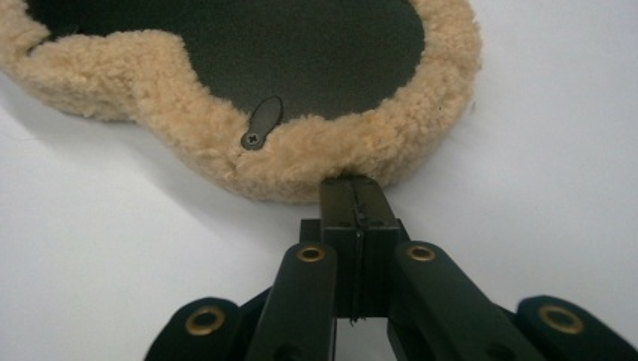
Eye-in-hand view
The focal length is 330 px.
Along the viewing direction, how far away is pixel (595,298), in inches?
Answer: 4.1 in.
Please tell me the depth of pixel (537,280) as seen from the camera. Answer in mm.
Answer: 107 mm.
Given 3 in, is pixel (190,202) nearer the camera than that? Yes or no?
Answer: No.
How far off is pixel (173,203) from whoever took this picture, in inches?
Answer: 4.7 in.
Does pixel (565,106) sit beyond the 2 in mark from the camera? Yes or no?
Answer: Yes.
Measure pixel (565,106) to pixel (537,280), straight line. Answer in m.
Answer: 0.081 m.
